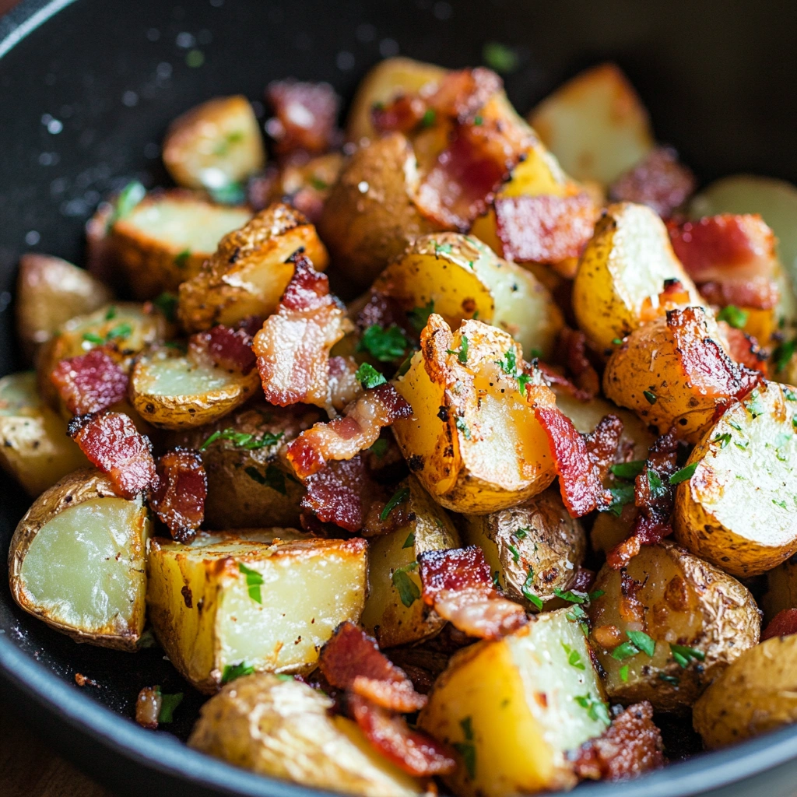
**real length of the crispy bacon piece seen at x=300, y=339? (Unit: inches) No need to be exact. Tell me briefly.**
It's 1 in long.

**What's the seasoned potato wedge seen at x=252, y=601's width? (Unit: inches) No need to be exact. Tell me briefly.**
Somewhere near 1 in.

